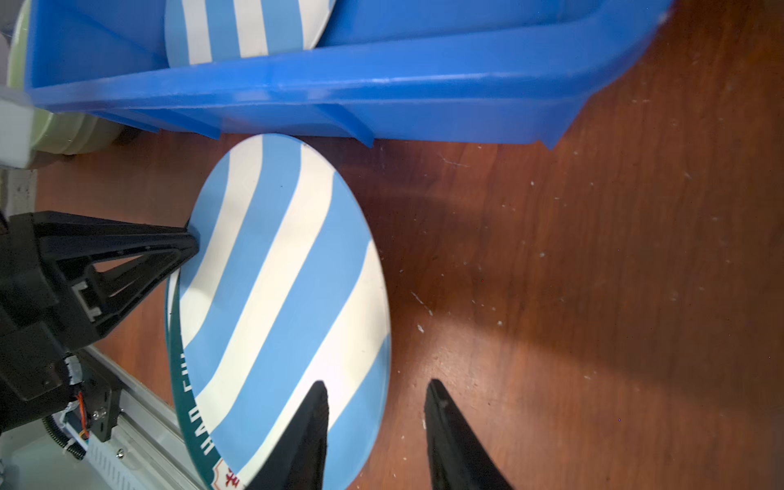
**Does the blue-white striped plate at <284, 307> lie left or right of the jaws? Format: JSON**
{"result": "left"}

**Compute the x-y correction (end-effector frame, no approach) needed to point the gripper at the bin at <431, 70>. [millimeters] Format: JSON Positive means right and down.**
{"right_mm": 17, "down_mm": -92}

